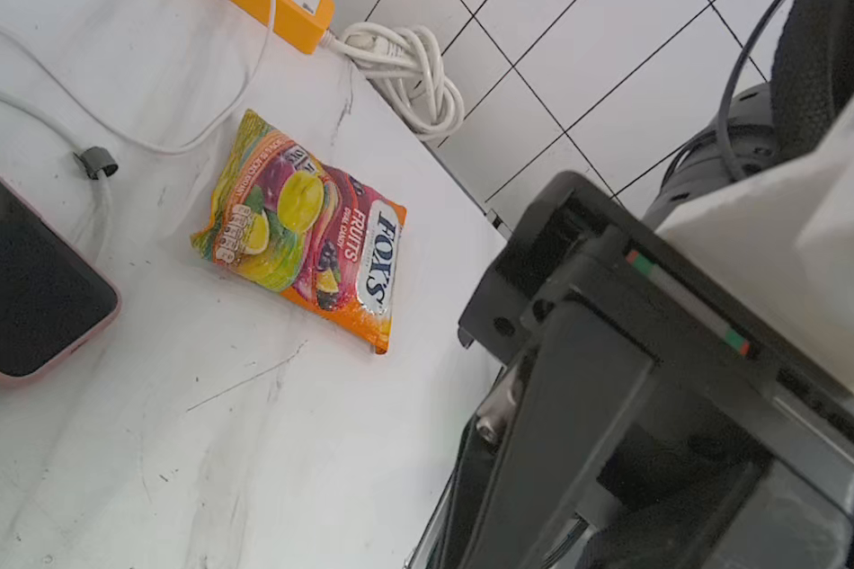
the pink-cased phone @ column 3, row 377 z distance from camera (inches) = 12
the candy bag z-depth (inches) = 17
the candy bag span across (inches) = 6
